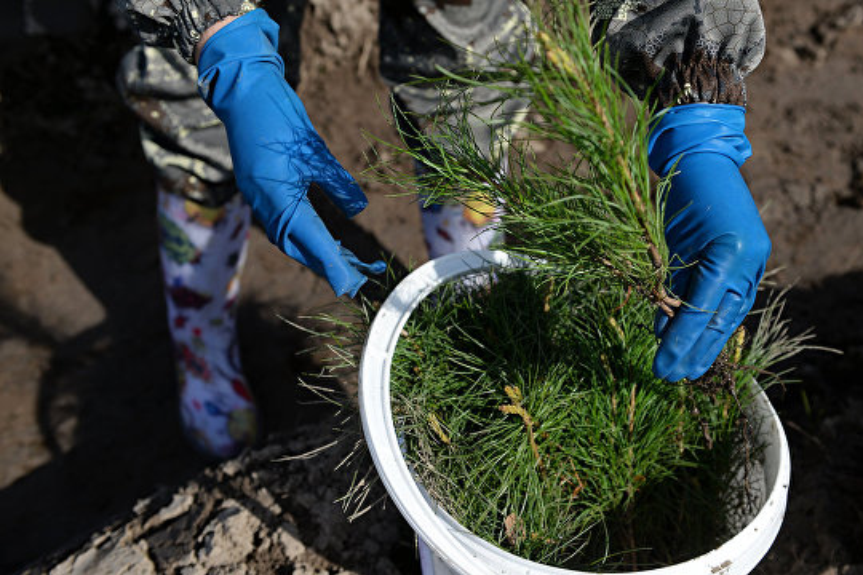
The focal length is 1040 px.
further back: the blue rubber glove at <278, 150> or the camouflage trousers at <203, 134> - The camouflage trousers.
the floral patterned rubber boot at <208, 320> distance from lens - 1.3 m.
